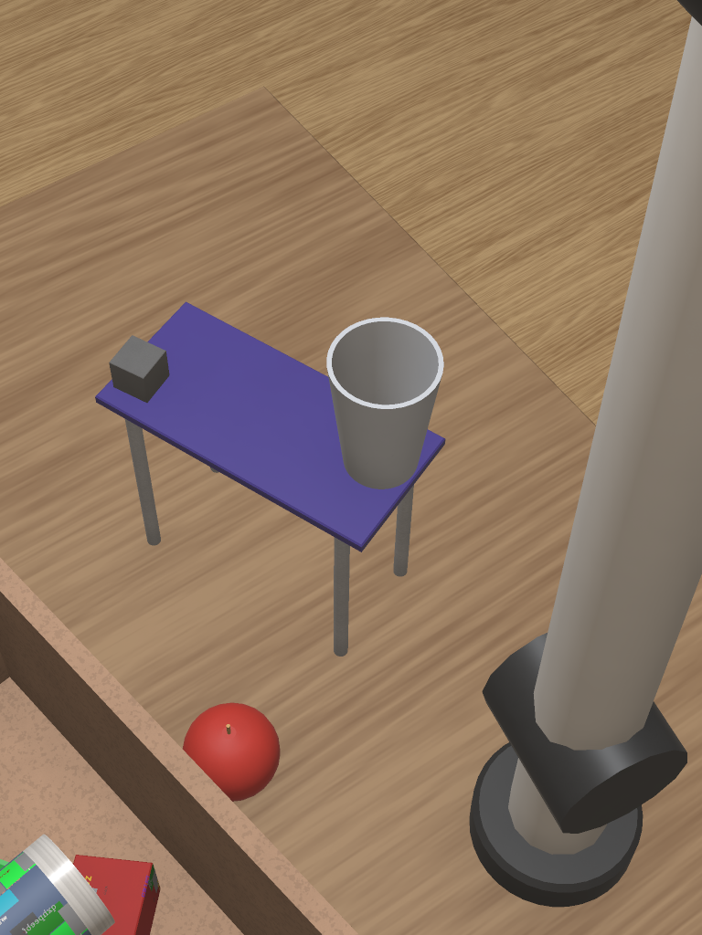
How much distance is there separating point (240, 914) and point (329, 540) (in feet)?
0.99

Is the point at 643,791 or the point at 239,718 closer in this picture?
the point at 643,791

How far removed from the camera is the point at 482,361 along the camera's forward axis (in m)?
1.24

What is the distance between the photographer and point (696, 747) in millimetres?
1050

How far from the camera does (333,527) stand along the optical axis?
945 millimetres

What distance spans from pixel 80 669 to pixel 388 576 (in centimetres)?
30.0

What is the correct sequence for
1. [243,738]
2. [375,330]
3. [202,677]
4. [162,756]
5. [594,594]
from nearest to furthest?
[594,594]
[162,756]
[375,330]
[243,738]
[202,677]

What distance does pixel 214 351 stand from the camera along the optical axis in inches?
40.29

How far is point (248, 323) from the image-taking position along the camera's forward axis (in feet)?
4.13

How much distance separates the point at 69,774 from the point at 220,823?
227 millimetres

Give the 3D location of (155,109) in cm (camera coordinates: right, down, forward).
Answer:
(-33.0, -60.7, 260.6)

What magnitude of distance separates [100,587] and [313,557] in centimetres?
15.7

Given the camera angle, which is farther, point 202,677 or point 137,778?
point 202,677

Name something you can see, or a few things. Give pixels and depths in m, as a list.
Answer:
- cube [139, 369]: 0.981 m

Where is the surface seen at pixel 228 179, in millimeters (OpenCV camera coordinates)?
(-107, -253, 1354)

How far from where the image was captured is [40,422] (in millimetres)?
1200

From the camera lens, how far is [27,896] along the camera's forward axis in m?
0.85

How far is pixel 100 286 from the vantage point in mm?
1281
